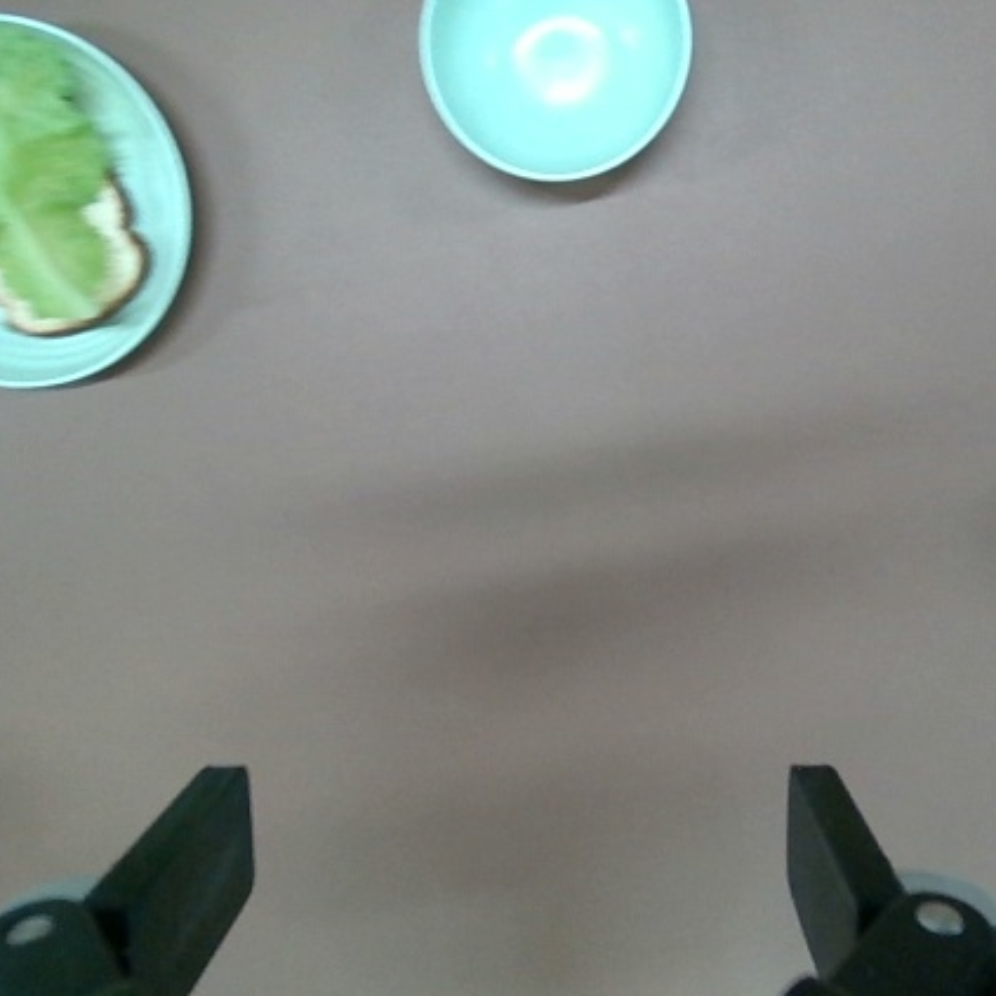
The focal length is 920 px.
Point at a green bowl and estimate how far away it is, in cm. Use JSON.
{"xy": [554, 17], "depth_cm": 49.5}
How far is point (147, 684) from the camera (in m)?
0.571
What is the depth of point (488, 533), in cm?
55.2
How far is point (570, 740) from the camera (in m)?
0.577
